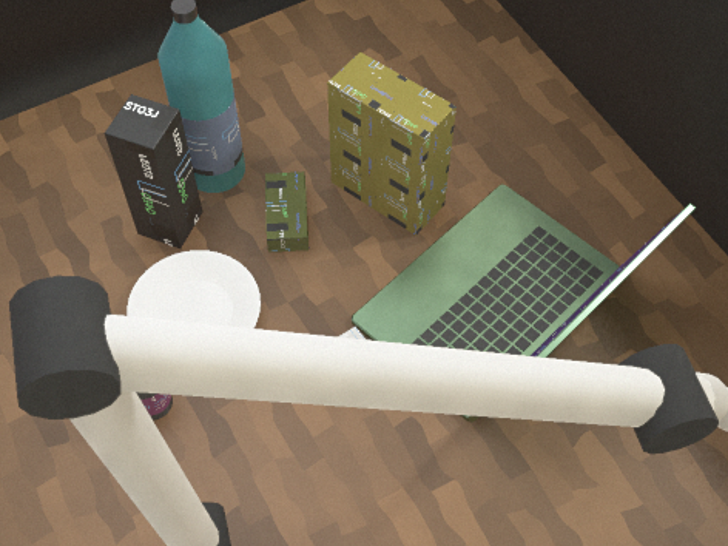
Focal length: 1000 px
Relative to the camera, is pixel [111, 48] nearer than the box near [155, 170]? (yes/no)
No
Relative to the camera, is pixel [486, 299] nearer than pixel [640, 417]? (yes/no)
No
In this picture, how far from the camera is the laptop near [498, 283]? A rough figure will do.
The range from the camera to the laptop near [498, 283] is 1.3 metres.
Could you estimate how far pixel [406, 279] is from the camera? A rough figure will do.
Pixel [406, 279] sits 1.3 metres from the camera.
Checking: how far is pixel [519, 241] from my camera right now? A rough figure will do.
The depth of pixel [519, 241] is 1.4 metres.
